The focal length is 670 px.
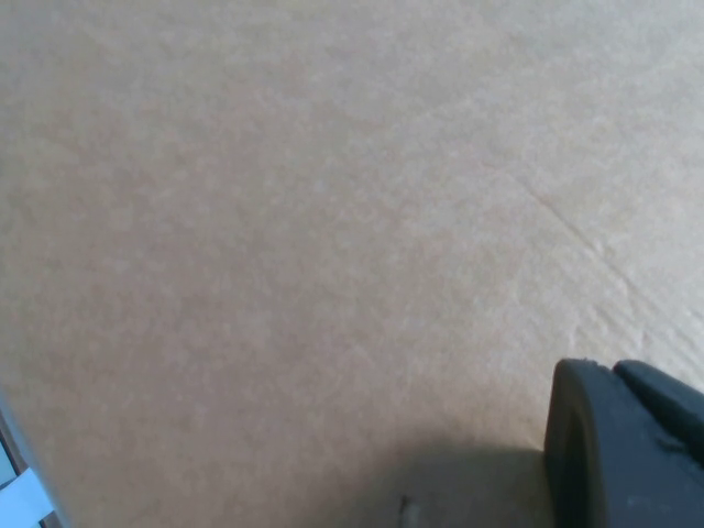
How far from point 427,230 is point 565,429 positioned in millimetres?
65

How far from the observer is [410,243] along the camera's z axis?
15.8cm

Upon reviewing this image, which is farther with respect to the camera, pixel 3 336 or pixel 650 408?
pixel 3 336

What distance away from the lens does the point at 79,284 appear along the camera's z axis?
0.15 metres

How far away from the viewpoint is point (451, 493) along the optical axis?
13.2 cm

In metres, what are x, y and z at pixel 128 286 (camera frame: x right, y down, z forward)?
(-0.050, 0.004, 0.149)

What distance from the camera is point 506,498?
13.2 centimetres

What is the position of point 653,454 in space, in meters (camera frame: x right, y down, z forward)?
(0.038, 0.024, 0.086)

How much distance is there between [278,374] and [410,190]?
0.06 meters

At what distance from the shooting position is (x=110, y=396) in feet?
0.44

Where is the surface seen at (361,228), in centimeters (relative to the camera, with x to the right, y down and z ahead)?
(0.2, -1.0, 16.0)

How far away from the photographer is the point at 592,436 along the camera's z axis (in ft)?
0.29

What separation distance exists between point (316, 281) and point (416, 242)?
26 mm

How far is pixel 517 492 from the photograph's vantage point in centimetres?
13.3

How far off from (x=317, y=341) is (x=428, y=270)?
31 mm

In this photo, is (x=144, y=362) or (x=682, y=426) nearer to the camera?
(x=682, y=426)

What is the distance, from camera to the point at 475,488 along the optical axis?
0.436ft

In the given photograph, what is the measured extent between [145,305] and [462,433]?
7.3 centimetres

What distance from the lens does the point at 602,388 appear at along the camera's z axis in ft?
0.34

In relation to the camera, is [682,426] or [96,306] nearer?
[682,426]

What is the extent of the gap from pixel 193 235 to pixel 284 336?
34mm
